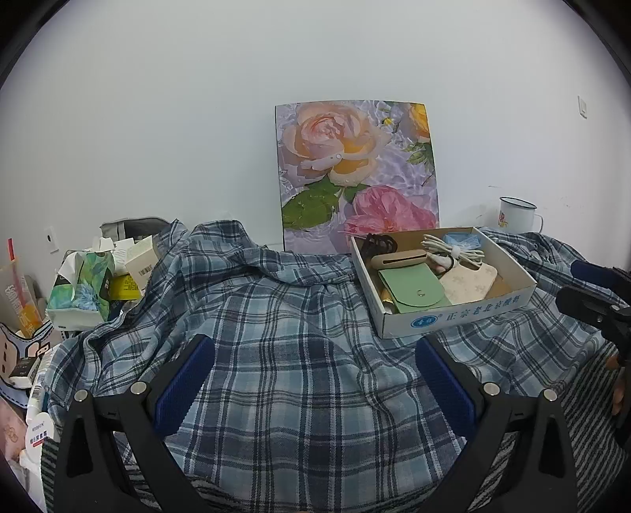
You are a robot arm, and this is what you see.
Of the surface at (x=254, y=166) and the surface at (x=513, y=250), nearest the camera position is the surface at (x=513, y=250).
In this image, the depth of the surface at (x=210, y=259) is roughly three hundred thirty-nine millimetres.
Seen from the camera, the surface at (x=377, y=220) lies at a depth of four hundred twenty-one millimetres.
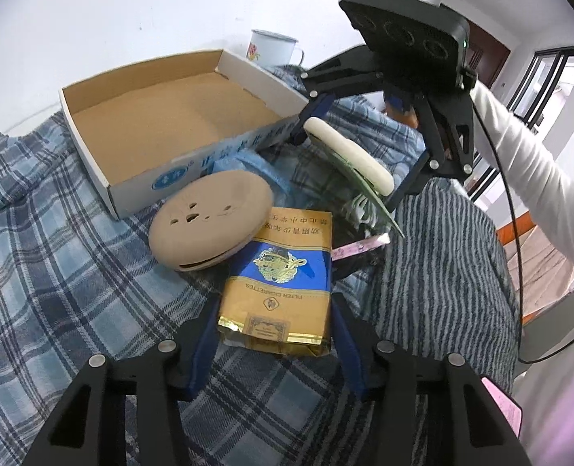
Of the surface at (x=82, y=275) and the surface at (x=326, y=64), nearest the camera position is the surface at (x=82, y=275).
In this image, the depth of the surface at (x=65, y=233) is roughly one hundred twenty-six millimetres.
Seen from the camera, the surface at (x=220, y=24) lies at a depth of three hundred eighty-five millimetres.
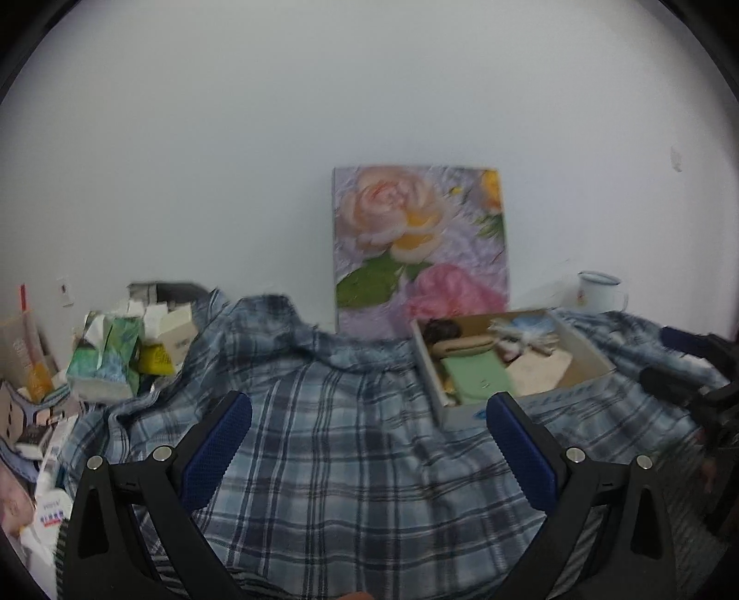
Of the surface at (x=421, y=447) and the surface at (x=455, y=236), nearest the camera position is the surface at (x=421, y=447).
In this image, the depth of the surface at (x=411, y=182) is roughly four hundred forty-four millimetres.
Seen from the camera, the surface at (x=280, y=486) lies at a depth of two hundred millimetres.
